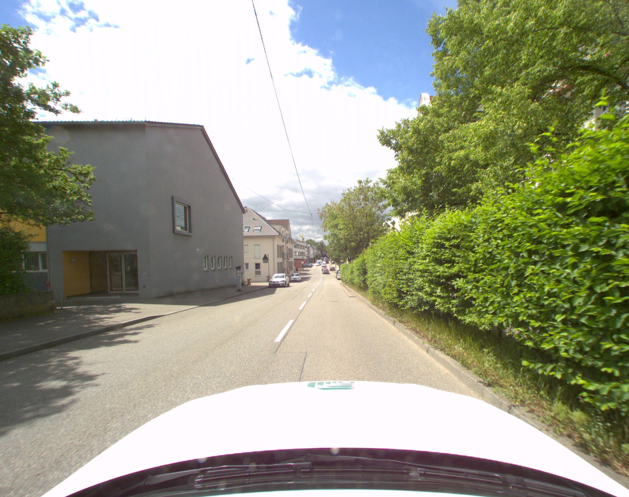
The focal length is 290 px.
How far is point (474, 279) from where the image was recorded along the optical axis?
3.87m

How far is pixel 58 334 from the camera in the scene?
7578 millimetres

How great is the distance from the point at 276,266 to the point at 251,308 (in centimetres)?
3537

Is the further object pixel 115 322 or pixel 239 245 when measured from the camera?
pixel 239 245

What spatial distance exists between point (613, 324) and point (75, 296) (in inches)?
904

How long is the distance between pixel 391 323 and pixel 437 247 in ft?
12.5

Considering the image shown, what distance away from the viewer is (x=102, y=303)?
16040 millimetres

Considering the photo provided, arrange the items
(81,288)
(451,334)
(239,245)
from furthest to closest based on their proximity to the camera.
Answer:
(239,245), (81,288), (451,334)

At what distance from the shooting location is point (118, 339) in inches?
285

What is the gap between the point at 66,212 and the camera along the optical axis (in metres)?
14.0

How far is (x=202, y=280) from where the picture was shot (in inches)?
939

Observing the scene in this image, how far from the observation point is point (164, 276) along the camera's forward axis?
60.5 feet

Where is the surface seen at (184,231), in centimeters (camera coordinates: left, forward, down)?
(944, 2200, -116)

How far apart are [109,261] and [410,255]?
19.5 m

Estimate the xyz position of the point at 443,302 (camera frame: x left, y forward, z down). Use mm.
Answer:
(-2406, 5298, 999)

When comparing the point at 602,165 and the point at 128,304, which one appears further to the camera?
the point at 128,304

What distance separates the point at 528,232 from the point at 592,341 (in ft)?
3.68

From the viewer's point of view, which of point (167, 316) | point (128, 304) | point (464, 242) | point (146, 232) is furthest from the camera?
point (146, 232)

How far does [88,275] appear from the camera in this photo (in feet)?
62.6

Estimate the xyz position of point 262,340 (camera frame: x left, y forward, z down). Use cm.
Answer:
(118, 662, 209)

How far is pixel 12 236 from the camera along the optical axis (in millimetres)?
9706

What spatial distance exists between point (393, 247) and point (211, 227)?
21.2 meters

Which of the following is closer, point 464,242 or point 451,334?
point 464,242
